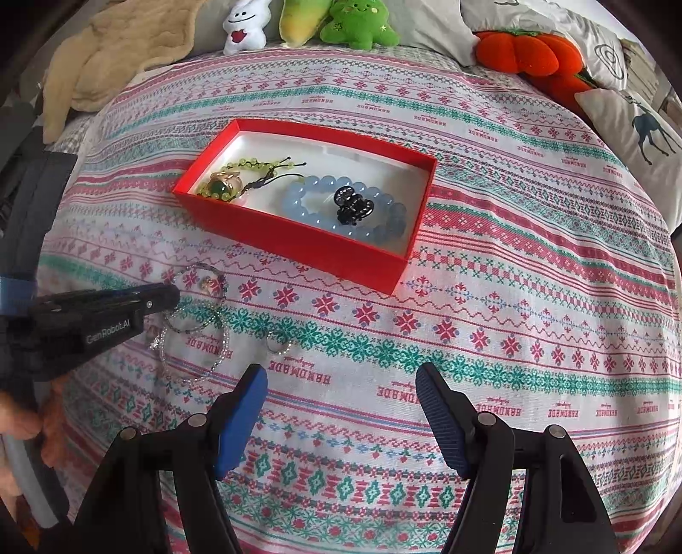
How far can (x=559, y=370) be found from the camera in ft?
0.52

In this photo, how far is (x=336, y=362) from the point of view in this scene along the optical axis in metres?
0.17

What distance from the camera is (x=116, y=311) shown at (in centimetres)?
9.9

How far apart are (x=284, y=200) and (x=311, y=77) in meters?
0.27

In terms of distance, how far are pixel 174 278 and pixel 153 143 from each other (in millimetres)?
223

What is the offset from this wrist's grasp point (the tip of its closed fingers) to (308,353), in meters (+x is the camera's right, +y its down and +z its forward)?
(-0.023, -0.001, 0.041)

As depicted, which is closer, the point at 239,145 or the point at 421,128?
the point at 239,145

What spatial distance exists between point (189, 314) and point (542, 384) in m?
0.28

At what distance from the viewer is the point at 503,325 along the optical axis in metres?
0.17

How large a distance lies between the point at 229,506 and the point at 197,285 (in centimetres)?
16.7

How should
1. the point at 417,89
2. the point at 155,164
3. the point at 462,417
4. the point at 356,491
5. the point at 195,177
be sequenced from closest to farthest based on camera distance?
1. the point at 462,417
2. the point at 356,491
3. the point at 195,177
4. the point at 155,164
5. the point at 417,89

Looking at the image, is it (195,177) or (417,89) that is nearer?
(195,177)

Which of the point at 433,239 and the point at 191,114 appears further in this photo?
the point at 191,114

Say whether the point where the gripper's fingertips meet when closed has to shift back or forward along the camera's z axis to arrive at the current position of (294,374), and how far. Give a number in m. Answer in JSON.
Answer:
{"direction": "forward", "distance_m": 0.035}

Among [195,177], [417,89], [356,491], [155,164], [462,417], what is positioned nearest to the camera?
[462,417]

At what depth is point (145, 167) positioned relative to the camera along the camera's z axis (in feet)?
0.77

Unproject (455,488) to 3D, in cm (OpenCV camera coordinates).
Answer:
(7.8, 13.0, 13.4)

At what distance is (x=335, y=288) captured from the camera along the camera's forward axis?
18.9cm

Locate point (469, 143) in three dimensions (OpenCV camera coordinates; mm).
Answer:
(155, -190, 252)

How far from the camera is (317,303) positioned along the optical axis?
0.600 feet

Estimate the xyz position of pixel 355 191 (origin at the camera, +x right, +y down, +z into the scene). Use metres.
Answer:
(0.009, -0.075, 0.172)

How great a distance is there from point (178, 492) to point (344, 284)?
16.5cm

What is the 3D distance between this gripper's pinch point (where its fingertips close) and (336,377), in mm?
39

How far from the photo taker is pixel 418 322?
17.7cm

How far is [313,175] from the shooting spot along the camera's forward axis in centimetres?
17.2

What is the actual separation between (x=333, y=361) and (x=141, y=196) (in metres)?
0.27

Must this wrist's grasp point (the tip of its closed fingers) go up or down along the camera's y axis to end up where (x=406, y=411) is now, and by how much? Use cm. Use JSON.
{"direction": "down", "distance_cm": 3.6}
